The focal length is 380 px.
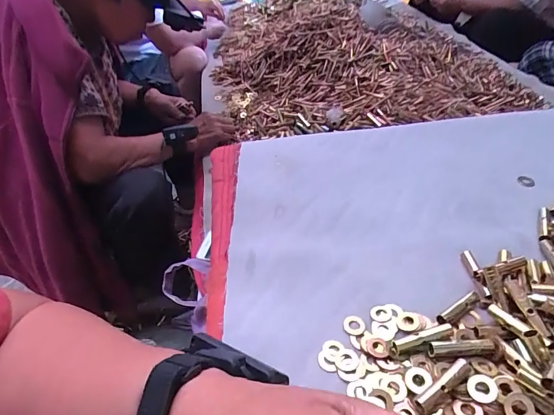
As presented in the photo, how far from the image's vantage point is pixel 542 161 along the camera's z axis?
0.449 meters

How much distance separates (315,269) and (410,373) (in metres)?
0.107

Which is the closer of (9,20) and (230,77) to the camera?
(9,20)

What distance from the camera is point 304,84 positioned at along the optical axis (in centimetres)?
103.1

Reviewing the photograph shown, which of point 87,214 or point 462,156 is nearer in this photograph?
point 462,156

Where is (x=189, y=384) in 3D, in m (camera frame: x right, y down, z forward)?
(-0.046, 0.092, 0.200)

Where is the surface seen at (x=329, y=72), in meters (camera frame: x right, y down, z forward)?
(0.138, -0.358, 1.012)

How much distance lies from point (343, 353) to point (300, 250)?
0.097m

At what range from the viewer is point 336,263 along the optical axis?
330mm

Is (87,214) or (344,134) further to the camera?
(87,214)

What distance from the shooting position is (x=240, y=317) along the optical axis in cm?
29.8

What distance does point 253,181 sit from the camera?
0.406 meters

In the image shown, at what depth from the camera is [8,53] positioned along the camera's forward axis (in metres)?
0.634

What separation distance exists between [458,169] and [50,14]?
66.1 cm

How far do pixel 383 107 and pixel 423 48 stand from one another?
35.8 centimetres

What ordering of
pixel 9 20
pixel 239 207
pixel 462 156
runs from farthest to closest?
pixel 9 20
pixel 462 156
pixel 239 207

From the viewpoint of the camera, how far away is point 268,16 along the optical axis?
1.529 meters

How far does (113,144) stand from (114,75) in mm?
313

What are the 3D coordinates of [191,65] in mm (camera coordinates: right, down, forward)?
(-285, -474, 1279)

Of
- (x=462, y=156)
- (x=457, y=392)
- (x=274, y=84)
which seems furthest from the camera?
(x=274, y=84)

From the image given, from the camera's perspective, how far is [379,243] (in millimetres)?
345

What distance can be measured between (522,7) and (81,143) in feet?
5.363

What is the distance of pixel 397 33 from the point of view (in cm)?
122.8
